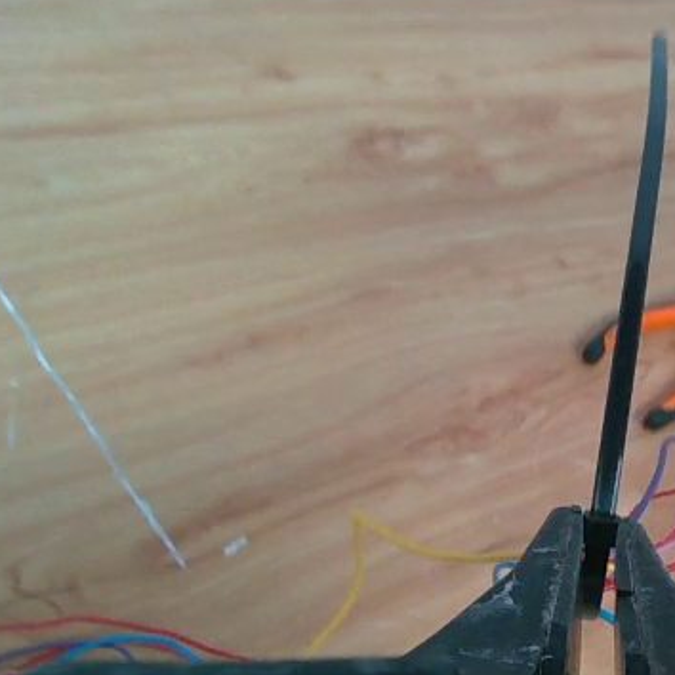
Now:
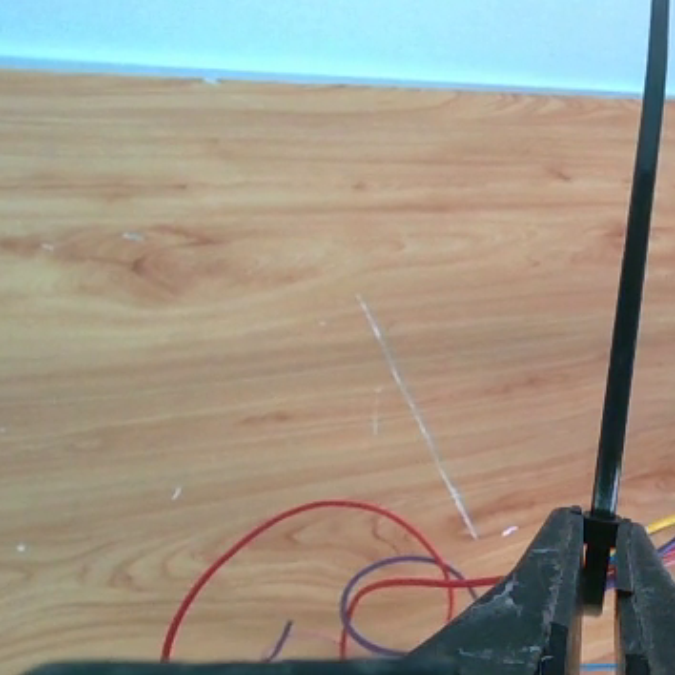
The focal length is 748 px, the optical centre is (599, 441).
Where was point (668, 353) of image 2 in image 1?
[449, 281]
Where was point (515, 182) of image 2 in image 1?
[216, 87]
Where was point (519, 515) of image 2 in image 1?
[248, 524]
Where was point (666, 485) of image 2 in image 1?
[457, 446]
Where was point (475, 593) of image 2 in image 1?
[187, 643]
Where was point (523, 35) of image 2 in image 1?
out of view
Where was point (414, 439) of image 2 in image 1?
[77, 444]
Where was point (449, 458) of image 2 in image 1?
[134, 462]
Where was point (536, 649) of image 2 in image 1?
on the gripper
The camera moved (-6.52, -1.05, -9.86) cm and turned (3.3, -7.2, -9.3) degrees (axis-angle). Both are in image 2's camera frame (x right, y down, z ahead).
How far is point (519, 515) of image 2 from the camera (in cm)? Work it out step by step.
Same point in image 1: (248, 524)
Lens distortion: small
Without the rotation = (248, 524) rotated by (-3.3, 7.2, 9.3) degrees = (343, 514)
Shift in x = 343 - 519 = -176 px
Pixels from centre = 343 - 599 = -256 px
Depth = (focal length · move right - pixels from centre · move ahead) / shift = (748 · (-6.52) - (-256) · (-9.86)) / (-176) = (-4876.96 - 2524.16) / (-176) = -7401.12 / (-176) = 42.1 cm
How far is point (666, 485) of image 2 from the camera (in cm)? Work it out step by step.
Same point in image 1: (457, 446)
Lens distortion: small
Without the rotation = (457, 446) rotated by (-3.3, 7.2, 9.3) degrees = (550, 473)
Shift in x = 550 - 666 = -116 px
Pixels from centre = 550 - 599 = -49 px
Depth = (focal length · move right - pixels from centre · move ahead) / shift = (748 · (-6.52) - (-49) · (-9.86)) / (-116) = (-4876.96 - 483.14) / (-116) = -5360.1 / (-116) = 46.2 cm
